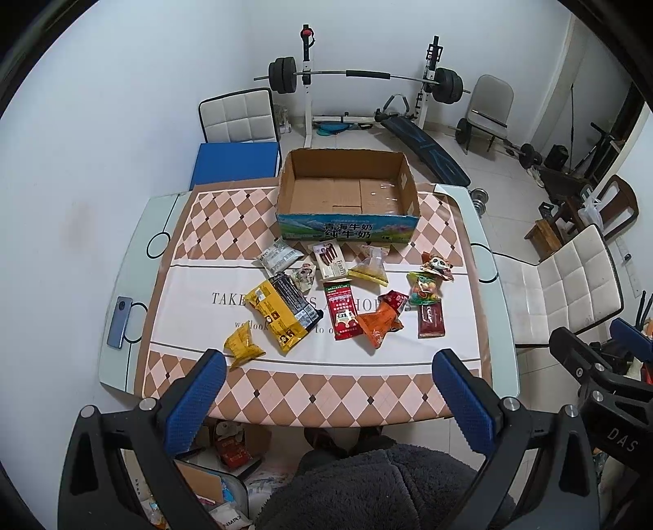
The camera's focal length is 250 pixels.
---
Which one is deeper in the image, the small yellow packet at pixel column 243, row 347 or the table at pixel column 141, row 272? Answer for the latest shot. the table
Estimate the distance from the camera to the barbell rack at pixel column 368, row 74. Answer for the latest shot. 131 cm
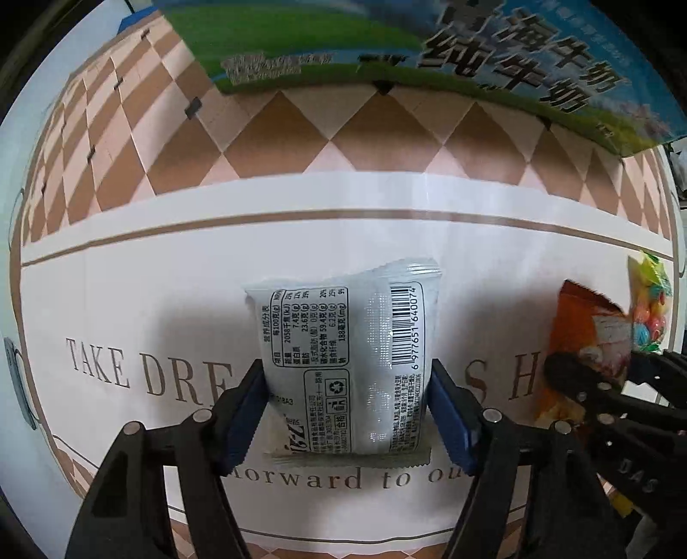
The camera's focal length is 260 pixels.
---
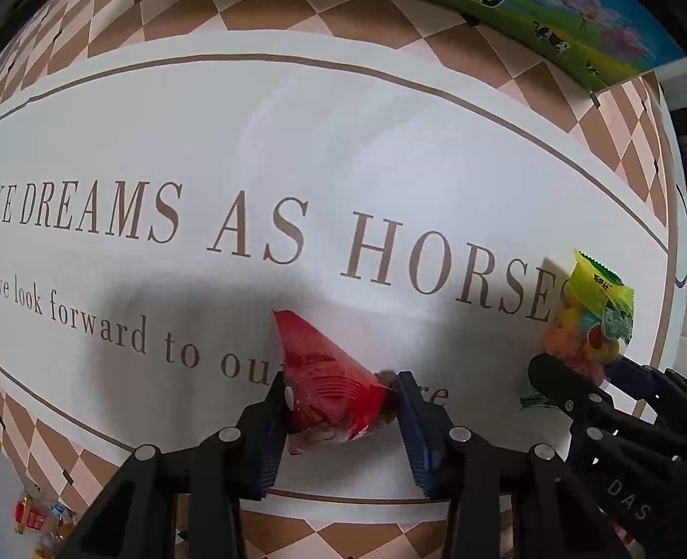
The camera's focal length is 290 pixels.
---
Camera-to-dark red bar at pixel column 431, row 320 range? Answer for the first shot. 51 cm
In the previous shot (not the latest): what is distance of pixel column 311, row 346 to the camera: 10 cm
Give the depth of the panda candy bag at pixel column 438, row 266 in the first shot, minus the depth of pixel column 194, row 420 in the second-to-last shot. 50 cm
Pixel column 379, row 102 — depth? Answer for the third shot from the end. 176 cm
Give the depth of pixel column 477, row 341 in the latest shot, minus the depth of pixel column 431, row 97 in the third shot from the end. -159 cm
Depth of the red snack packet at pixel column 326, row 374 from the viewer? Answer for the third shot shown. 9 cm
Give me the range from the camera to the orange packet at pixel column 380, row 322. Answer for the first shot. 49 cm
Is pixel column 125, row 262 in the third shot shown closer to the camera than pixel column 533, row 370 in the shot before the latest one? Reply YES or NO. YES
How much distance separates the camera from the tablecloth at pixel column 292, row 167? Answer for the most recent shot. 10 cm
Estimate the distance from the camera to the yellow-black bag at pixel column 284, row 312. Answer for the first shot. 52 cm
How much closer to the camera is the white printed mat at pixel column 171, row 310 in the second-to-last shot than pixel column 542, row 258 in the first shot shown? 126 cm
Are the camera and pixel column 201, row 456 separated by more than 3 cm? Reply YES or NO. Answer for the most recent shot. YES
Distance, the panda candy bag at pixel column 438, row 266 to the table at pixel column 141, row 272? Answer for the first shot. 81 cm
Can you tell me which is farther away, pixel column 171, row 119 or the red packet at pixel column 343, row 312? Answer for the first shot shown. pixel column 171, row 119
